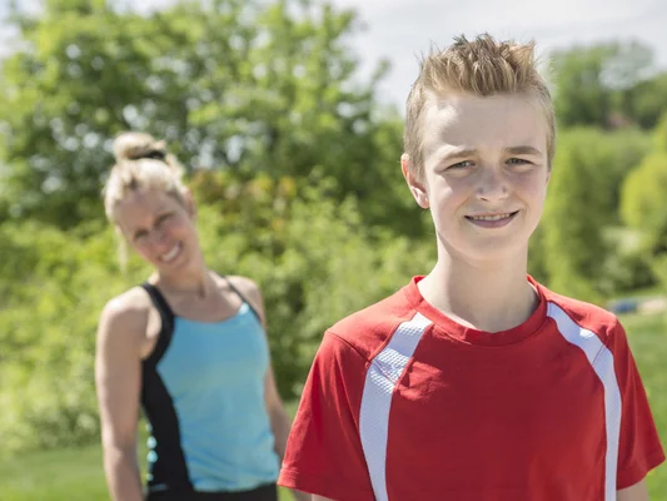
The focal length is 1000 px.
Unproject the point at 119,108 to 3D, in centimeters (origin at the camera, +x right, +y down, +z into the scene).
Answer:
(-636, -422, 2992)

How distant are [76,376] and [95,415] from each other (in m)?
0.66

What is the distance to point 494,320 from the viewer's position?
1.95 meters

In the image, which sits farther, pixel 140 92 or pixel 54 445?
pixel 140 92

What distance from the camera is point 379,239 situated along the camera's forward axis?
24.8m

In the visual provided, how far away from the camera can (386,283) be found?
1402 cm

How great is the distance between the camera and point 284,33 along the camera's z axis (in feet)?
96.0

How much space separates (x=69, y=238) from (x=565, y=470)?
956 inches

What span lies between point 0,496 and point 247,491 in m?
6.15

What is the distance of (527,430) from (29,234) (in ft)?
88.7

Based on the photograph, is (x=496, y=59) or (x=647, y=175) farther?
(x=647, y=175)

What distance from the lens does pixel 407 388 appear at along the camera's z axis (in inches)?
74.0

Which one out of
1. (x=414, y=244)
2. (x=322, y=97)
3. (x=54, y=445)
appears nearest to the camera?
(x=54, y=445)

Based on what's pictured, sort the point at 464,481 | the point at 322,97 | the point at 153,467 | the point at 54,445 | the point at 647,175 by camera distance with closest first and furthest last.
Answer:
the point at 464,481, the point at 153,467, the point at 54,445, the point at 322,97, the point at 647,175

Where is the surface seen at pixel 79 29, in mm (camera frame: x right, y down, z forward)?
(-7185, -6249, 28485)

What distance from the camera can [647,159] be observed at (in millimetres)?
63018

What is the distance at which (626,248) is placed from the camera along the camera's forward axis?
50569mm

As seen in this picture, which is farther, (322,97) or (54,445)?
(322,97)

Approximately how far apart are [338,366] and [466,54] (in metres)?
0.64

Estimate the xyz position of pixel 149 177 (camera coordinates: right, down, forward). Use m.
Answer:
(-0.60, -0.24, 3.30)

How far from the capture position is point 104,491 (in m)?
8.25

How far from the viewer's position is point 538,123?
1.90 meters

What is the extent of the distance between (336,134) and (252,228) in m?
8.70
